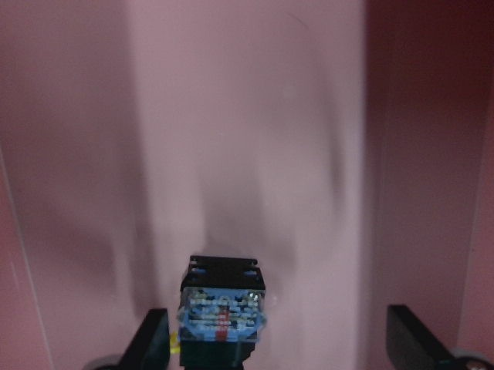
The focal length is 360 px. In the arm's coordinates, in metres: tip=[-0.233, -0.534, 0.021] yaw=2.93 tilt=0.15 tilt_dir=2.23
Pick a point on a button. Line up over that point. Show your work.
Button: at (224, 316)
Spot straight below the gripper: (269, 297)
Offset right in the image: about -0.023 m
Offset up in the image: about 0.008 m (measured in the arm's xy plane; from this camera angle, the point appears below the landing spot)
Image right, in the arm's axes = (cos(yaw), sin(yaw)) = (cos(2.93), sin(2.93)) = (-0.978, 0.210)
Image up, in the arm's axes = (-sin(yaw), cos(yaw)) = (-0.210, -0.978)
Move = offset right * image right + offset up * image up = -0.023 * (-0.978, 0.210) + 0.008 * (-0.210, -0.978) = (0.021, -0.013) m
Target = tip + move = (-0.233, -0.534) + (0.021, -0.013) = (-0.212, -0.547) m
Length of the move = sqrt(0.021^2 + (-0.013)^2) = 0.025 m
Lined up before the move (within 0.02 m)? 0.025 >= 0.02, so no
